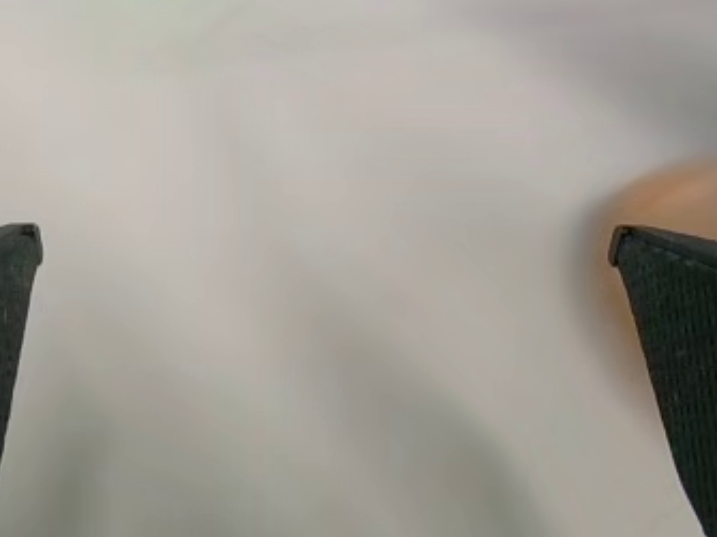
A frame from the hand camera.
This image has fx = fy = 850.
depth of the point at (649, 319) Estimated at 4.0 inches.
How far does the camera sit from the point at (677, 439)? The camera is 3.8 inches from the point at (677, 439).
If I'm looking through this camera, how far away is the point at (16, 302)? That's 3.6 inches.
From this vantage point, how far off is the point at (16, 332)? The camera is 3.6 inches from the point at (16, 332).
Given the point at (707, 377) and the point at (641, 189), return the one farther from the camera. The point at (641, 189) sits farther back.
